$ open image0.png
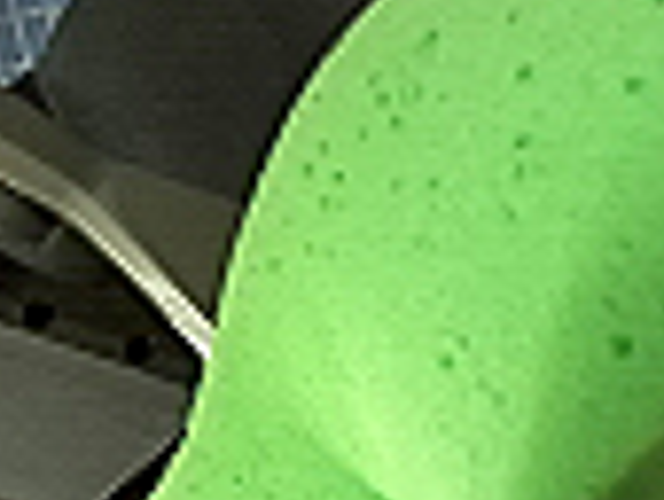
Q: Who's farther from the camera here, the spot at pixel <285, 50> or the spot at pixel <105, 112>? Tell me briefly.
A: the spot at pixel <105, 112>
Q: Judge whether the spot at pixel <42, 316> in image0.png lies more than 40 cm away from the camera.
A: no
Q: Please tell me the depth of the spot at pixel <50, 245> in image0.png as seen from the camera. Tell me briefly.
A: Estimated at 23 cm.
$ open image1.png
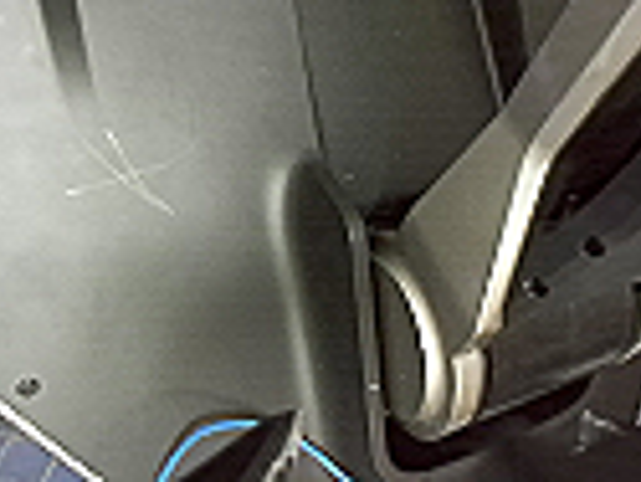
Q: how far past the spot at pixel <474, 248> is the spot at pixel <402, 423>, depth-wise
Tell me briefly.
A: By about 7 cm.
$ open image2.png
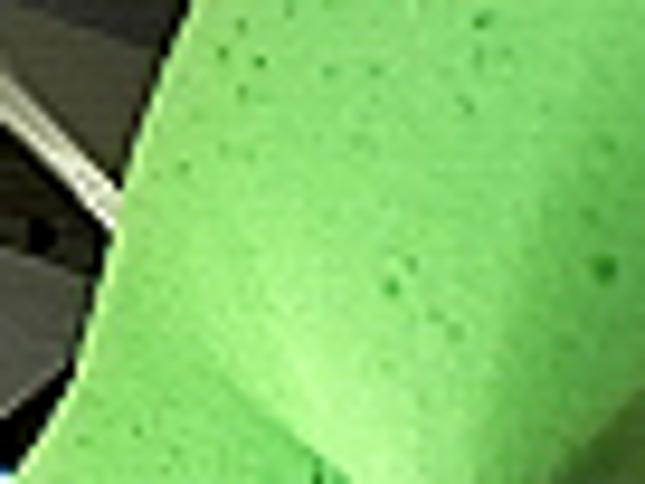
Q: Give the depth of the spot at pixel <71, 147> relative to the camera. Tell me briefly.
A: That's 21 cm.
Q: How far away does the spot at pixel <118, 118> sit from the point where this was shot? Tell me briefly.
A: I'd estimate 22 cm.
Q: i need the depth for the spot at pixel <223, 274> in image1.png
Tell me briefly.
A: Roughly 28 cm.
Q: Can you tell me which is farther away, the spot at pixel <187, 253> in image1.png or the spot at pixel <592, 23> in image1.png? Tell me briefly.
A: The spot at pixel <187, 253> in image1.png sits farther back.
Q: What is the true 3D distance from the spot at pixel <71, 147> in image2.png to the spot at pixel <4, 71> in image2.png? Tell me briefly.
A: About 3 cm apart.
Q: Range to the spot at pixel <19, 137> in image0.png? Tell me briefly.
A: I'd estimate 23 cm.
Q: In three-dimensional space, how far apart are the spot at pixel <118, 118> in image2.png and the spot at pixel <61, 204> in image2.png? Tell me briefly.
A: roughly 3 cm
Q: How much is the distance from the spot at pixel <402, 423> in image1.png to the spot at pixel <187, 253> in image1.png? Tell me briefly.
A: Roughly 16 cm.
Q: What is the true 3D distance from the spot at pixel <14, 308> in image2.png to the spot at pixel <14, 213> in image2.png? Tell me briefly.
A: It comes to 3 cm.
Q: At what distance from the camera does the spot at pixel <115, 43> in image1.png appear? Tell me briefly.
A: Close to 27 cm.
